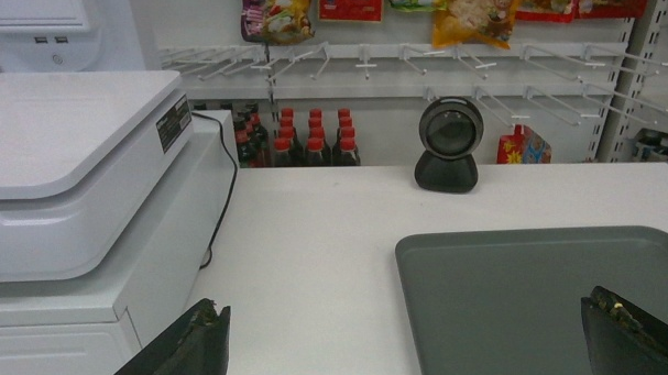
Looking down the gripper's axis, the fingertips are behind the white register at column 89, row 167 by 20.0 cm.
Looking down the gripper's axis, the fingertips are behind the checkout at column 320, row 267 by 32.9 cm.
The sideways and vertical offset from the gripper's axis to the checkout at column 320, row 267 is 5.4 cm left and 24.7 cm down.
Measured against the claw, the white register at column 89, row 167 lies left.
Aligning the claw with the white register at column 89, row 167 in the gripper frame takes 19.2 cm left and 5.9 cm down.
